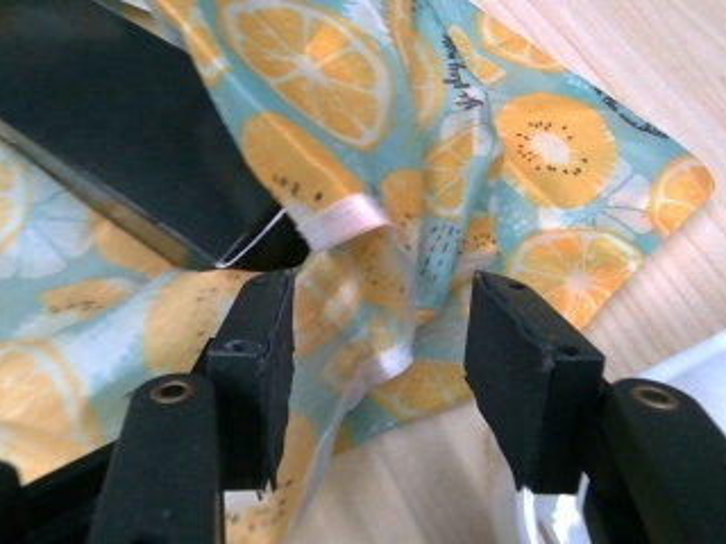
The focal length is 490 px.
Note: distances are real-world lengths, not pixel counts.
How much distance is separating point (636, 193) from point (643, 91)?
0.060 meters

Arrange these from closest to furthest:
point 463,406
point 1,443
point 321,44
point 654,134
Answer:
point 1,443
point 321,44
point 463,406
point 654,134

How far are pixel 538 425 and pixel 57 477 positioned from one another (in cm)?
6.6

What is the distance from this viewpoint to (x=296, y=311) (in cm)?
11.9

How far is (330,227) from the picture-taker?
0.113m

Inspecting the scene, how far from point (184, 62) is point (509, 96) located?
12.6 centimetres

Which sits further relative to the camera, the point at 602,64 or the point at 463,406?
the point at 602,64

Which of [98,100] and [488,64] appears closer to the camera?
[98,100]

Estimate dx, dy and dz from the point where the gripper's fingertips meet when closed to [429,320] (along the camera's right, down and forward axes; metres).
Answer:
(0.019, 0.009, 0.046)

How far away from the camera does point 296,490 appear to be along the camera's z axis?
13.0 cm

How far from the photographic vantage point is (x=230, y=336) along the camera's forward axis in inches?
2.85

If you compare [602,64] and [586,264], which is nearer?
[586,264]

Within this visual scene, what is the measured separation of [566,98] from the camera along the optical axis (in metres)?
0.199

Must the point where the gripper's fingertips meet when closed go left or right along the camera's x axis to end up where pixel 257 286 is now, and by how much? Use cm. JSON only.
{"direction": "left", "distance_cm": 2.1}

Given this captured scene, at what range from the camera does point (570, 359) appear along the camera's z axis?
7.0cm

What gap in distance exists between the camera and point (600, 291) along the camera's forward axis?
0.562 feet

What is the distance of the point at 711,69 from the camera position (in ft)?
0.743

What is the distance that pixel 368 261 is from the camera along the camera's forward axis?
0.129 metres

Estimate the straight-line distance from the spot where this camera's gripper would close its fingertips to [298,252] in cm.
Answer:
3.5

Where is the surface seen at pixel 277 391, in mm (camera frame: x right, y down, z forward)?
(-14, 19, 79)

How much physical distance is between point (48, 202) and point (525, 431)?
14.5cm

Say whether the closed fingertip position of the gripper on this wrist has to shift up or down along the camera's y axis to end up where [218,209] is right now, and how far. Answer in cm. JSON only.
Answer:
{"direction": "up", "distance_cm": 2.2}

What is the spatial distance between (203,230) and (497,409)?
0.258 feet

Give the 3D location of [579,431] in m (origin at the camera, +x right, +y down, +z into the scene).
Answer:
(0.031, 0.023, 0.074)

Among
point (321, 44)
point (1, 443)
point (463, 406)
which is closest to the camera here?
point (1, 443)

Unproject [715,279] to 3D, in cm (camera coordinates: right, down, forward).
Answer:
(12.7, 0.3, 18.6)

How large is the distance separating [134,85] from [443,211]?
0.100 meters
